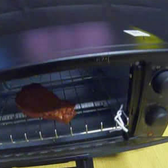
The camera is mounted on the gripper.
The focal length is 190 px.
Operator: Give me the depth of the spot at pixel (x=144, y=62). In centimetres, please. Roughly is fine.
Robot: ~21 cm
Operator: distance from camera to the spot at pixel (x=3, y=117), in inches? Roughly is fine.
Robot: ~13 in
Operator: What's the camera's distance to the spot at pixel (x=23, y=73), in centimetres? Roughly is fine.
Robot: ~19 cm
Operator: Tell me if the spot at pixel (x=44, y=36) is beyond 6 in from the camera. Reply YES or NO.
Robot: YES
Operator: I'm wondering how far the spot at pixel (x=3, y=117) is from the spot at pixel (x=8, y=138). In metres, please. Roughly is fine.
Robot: ~0.05 m
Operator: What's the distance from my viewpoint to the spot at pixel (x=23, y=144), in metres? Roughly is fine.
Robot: ~0.27 m
